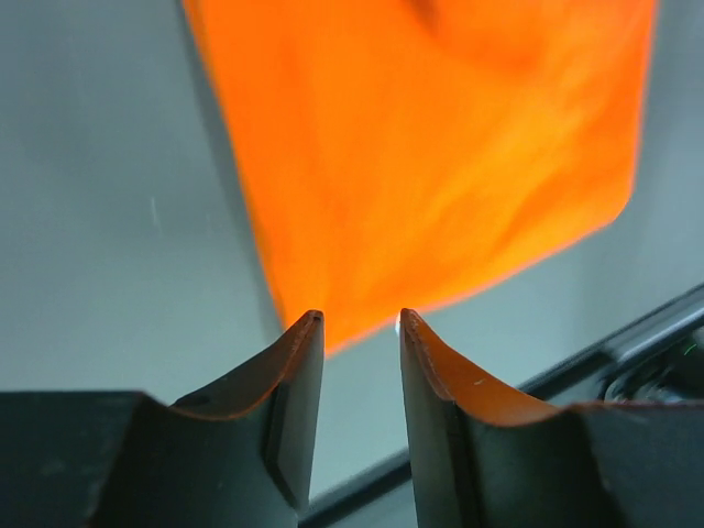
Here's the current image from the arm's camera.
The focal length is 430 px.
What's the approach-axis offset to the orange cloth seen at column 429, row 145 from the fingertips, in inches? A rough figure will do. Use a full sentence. The orange cloth lies ahead of the gripper tips, along the gripper axis, by 3 inches.
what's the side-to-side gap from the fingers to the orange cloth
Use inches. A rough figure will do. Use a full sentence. The side-to-side move that centers the gripper on the orange cloth is 1 inch to the right.
